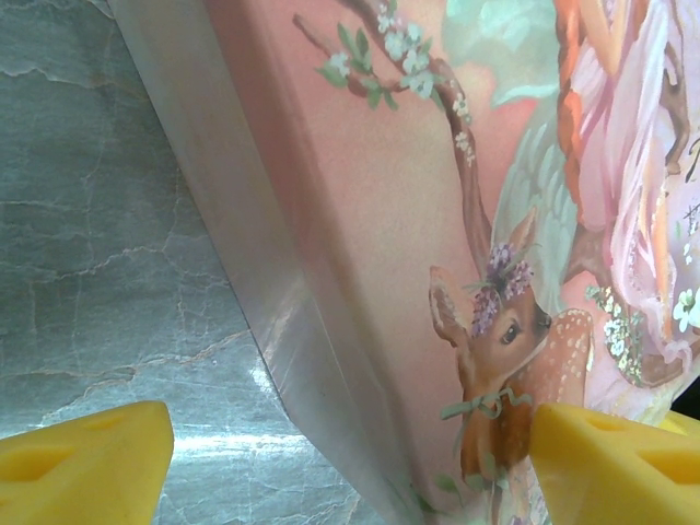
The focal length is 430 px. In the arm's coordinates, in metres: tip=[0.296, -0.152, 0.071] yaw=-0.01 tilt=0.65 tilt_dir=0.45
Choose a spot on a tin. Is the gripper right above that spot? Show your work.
Tin: pixel (439, 220)
Spot straight below the gripper: (350, 422)
Error right in the image ≈ 0.005 m
Error up in the image ≈ 0.045 m
Image right, in the arm's axes = (cos(yaw), sin(yaw)) = (cos(-0.01), sin(-0.01)) = (1.000, -0.010)
Image up, in the arm's axes = (-sin(yaw), cos(yaw)) = (0.010, 1.000)
Move = error right × image right + error up × image up = 0.005 × (1.000, -0.010) + 0.045 × (0.010, 1.000) = (0.005, 0.045) m
New position = tip + move = (0.296, -0.152) + (0.005, 0.045) = (0.301, -0.107) m
Length of the move = √(0.005² + 0.045²) = 0.045 m
Lined up (within 0.02 m)? 0.045 ≥ 0.02, so no
